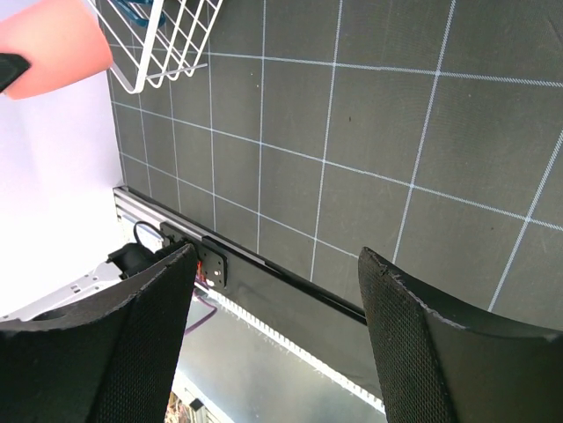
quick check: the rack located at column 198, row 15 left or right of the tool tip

left

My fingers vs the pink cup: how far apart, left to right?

left by 21.2 centimeters

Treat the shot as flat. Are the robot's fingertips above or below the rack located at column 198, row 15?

below

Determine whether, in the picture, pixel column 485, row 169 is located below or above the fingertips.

above

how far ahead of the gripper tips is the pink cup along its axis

25.3 centimeters

